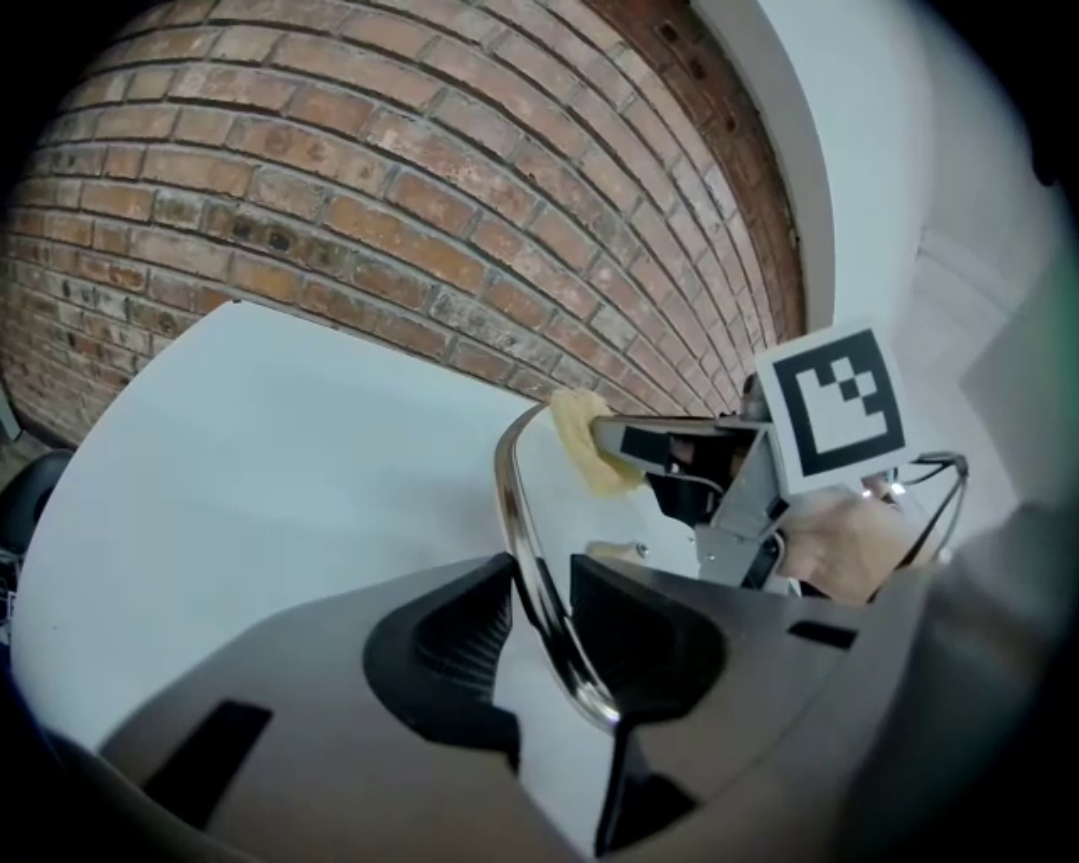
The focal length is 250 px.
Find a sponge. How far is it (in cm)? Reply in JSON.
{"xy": [582, 444], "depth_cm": 19.5}
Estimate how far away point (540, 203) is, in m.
0.282
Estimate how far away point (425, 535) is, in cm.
15.1
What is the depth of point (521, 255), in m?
0.327
